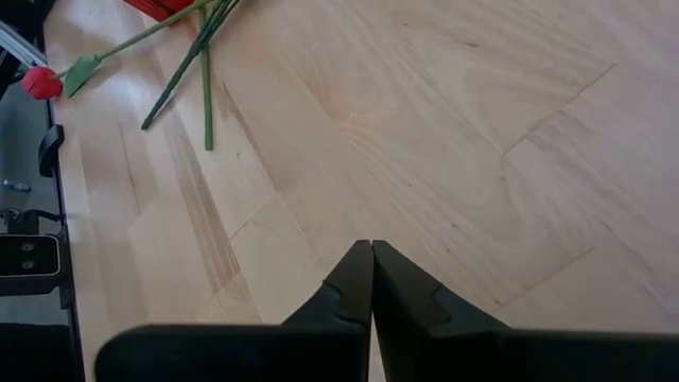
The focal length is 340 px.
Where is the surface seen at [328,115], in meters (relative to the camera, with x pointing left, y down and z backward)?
(0.006, -0.042, -0.184)

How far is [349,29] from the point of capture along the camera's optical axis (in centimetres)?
18.7

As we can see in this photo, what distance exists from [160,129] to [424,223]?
8.96 inches

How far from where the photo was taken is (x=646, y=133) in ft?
0.367

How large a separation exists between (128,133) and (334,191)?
0.229 metres

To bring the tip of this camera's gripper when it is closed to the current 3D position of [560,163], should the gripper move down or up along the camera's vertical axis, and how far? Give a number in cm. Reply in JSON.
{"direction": "up", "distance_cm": 2.9}

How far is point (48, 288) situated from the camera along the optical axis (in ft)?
0.964

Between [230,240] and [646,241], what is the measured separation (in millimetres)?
191

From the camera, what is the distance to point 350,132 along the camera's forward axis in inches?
6.86

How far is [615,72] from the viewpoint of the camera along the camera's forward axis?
4.69 inches

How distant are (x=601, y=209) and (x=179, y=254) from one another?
0.229m

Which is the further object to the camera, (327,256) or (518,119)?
(327,256)

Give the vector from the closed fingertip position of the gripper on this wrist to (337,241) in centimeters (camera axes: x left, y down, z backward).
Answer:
(1.1, 0.5, -5.7)

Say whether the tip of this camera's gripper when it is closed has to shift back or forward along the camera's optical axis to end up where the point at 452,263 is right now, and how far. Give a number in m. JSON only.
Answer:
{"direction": "forward", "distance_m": 0.027}

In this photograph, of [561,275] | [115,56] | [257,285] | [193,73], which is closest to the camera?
[561,275]

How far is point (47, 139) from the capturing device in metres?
0.385

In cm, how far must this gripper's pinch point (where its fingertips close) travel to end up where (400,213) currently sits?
4.7

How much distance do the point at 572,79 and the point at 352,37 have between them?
4.23 inches

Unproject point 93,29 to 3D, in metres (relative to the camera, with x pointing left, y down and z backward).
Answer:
(0.288, -0.192, -0.397)

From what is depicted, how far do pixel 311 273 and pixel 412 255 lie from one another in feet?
0.175

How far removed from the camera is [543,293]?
0.119 metres

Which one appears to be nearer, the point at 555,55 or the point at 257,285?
the point at 555,55

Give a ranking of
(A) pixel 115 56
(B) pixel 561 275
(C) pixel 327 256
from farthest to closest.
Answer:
(A) pixel 115 56
(C) pixel 327 256
(B) pixel 561 275

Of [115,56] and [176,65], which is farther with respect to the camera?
[115,56]

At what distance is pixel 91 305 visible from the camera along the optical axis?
27.7 centimetres

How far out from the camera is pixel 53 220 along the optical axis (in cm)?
34.2

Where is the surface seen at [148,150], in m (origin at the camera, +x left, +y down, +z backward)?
(0.156, -0.035, -0.276)
